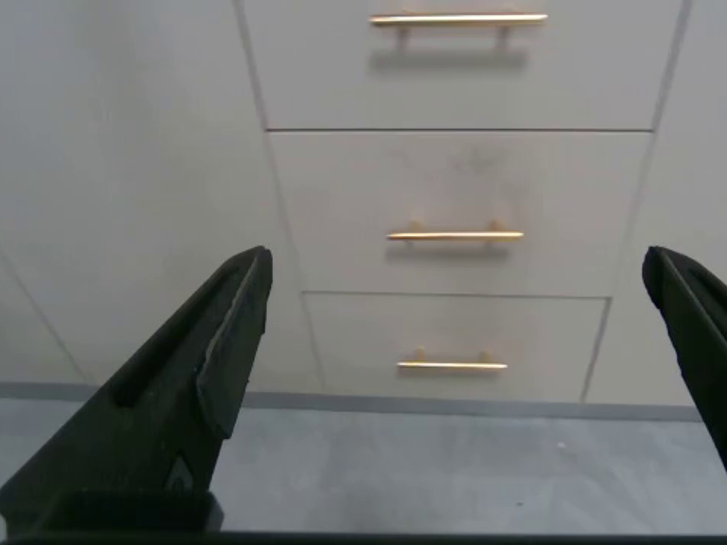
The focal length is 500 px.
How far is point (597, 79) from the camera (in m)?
0.474
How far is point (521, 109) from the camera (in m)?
0.496
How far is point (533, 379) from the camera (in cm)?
77.9
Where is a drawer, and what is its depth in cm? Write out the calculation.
Pixel: (559, 74)
Edge pixels: (258, 64), (665, 64)
Apparent size = 665 - 258 = 407 px
Actual size ≈ 38.8 cm
Distance = focal length × actual size / apparent size = 500 × 38.8 / 407 = 47.7 cm
